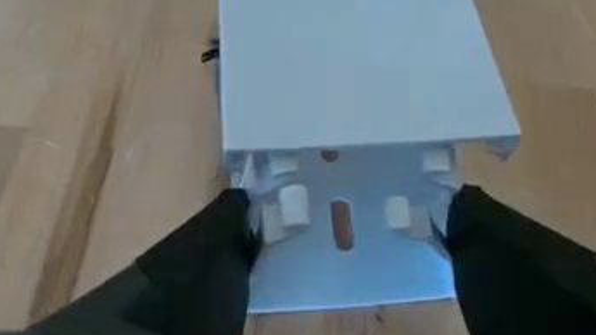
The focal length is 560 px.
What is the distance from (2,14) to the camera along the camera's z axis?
173mm

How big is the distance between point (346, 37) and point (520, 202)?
67 millimetres

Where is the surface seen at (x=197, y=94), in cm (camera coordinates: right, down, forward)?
(-2.8, -2.1, 15.9)

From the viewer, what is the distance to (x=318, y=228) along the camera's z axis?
10.7 centimetres

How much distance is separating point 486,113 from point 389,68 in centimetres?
1.9

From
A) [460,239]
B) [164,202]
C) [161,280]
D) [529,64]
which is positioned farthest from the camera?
[529,64]

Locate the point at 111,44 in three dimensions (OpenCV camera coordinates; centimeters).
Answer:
(-5.6, -3.7, 16.8)

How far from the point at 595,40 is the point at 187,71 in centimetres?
12.4

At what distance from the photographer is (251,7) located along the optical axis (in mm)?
111

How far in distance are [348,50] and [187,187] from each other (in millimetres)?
61

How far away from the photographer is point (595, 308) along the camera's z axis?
0.063 meters

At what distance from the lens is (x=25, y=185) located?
144mm

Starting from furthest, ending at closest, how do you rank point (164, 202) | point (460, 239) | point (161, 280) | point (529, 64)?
point (529, 64) > point (164, 202) > point (460, 239) > point (161, 280)

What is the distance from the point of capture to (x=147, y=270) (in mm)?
74

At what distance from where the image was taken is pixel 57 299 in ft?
0.425

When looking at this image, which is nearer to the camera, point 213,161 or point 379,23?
point 379,23

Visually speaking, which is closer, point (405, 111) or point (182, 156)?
point (405, 111)

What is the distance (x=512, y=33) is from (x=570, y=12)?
0.023 m

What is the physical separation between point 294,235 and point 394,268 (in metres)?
0.026

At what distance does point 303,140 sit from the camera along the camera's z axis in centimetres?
9.4

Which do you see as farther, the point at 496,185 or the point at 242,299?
the point at 496,185

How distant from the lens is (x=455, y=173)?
0.098 m

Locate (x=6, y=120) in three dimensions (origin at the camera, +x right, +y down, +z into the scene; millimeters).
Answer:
(-80, -13, 153)
